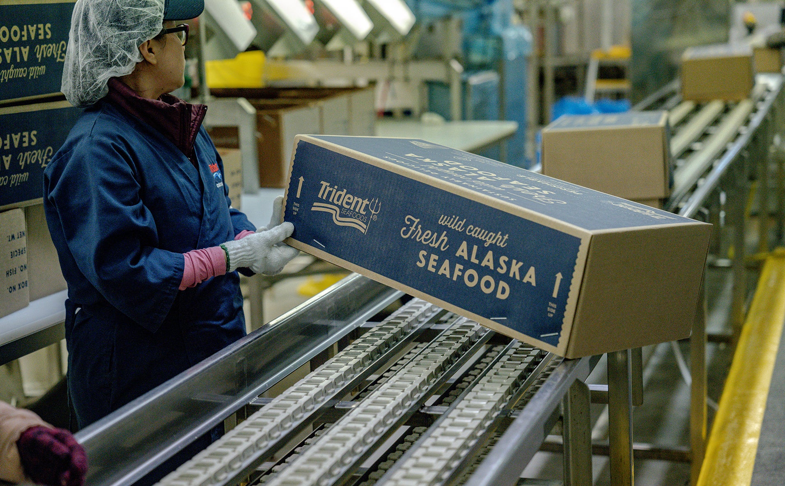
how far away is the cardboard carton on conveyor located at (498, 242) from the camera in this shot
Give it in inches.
89.2 in or so.
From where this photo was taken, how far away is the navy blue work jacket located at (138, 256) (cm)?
Its depth is about 239.1 cm.
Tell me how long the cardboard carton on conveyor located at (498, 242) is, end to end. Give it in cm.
It comes to about 86.2 cm.
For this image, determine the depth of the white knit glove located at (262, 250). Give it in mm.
That's 2560 mm.
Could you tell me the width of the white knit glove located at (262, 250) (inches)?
It measures about 3.9 in.
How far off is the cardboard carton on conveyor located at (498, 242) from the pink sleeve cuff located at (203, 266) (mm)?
664 mm
